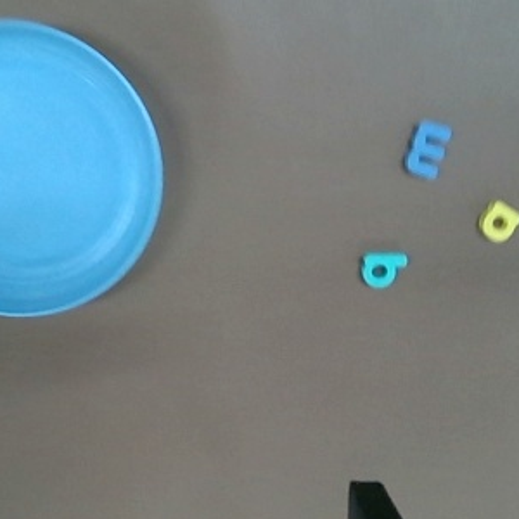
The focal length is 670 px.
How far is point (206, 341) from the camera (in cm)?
50.4
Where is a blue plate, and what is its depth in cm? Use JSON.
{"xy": [11, 165], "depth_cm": 46.1}
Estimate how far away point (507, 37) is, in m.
0.457
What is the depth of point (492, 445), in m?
0.535
